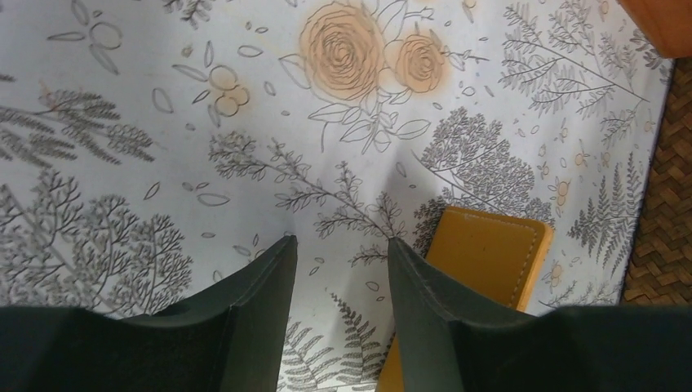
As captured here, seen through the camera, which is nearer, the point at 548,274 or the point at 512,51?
the point at 512,51

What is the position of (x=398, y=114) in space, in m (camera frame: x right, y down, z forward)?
(0.024, -0.040, 0.165)

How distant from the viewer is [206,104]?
0.127m

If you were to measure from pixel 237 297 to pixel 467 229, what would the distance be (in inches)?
4.09

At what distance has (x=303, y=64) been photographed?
140mm

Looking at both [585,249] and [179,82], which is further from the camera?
[585,249]

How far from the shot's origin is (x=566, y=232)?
0.803 feet

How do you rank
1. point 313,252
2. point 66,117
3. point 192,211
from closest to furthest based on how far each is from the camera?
point 66,117
point 192,211
point 313,252

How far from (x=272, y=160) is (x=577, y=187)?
214mm

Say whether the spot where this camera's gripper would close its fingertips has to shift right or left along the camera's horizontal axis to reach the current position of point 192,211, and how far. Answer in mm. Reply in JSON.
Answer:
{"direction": "left", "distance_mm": 56}

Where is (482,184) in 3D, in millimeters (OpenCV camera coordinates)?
(76, -8, 198)

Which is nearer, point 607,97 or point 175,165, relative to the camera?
point 175,165

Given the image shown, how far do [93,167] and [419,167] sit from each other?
134 mm

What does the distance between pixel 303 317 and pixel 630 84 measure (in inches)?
10.91

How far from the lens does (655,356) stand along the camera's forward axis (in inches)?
1.21

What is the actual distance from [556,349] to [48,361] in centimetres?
5.0

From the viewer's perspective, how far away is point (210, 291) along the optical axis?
0.088 m

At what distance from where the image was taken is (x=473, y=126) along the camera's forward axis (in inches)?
7.38

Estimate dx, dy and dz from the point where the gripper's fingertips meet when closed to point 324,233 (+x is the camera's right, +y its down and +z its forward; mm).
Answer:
(-8, -4, 8)

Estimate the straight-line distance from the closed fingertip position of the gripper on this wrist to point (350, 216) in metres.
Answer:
0.018

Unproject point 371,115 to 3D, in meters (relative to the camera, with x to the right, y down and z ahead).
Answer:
(0.011, -0.038, 0.159)

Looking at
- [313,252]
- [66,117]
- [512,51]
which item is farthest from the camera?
[512,51]

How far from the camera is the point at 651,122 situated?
0.272m

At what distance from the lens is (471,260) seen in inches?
5.55

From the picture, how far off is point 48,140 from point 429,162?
152mm

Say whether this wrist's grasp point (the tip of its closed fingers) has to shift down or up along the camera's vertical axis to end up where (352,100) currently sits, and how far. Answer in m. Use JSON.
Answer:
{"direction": "up", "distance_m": 0.062}

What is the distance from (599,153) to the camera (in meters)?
0.246
